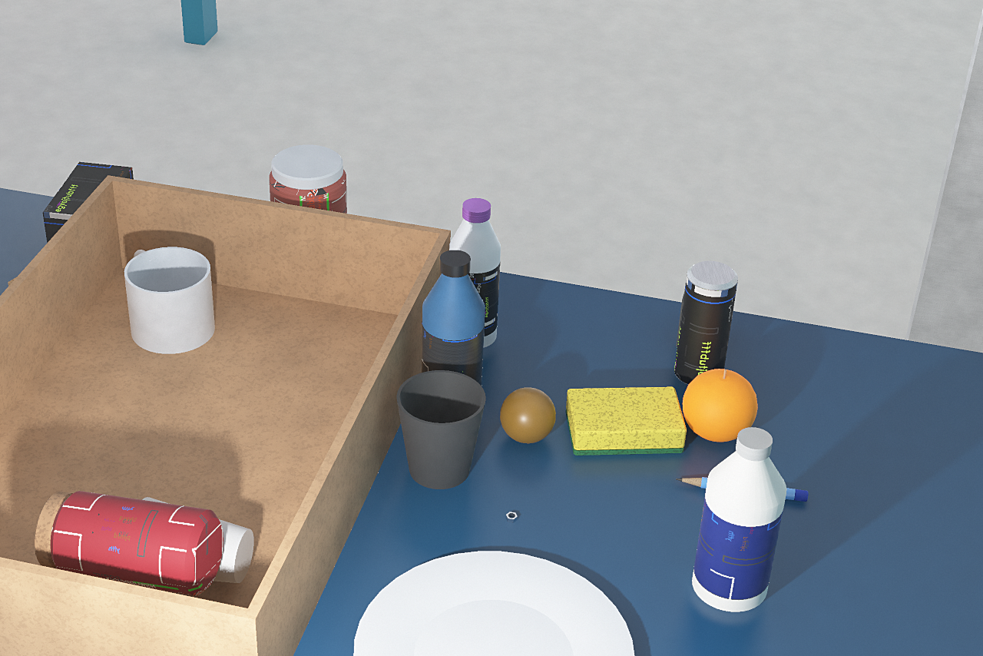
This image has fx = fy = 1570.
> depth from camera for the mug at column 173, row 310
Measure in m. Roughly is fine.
1.7
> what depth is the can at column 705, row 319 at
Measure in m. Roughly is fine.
1.6
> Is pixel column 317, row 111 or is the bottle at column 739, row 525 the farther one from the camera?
pixel column 317, row 111
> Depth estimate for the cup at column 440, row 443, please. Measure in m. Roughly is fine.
1.5
